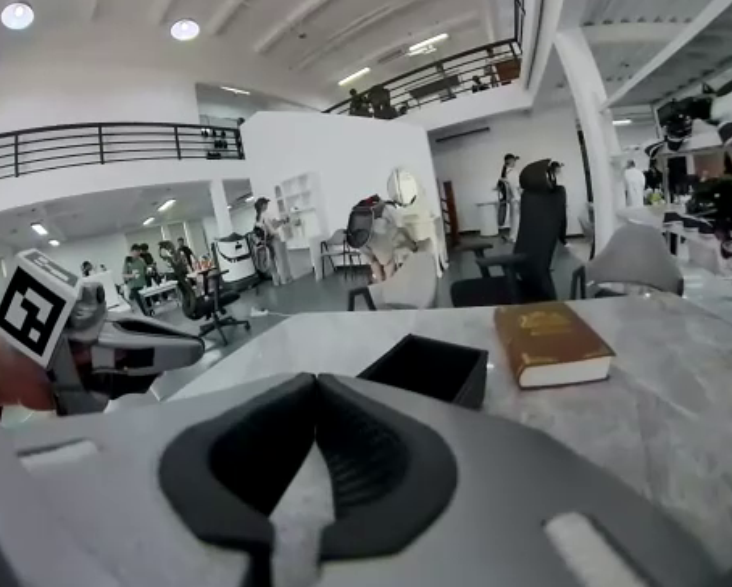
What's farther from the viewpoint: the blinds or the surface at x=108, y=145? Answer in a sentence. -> I can't spot any blinds.
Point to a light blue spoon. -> I can't see the light blue spoon here.
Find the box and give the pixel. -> x=429, y=366
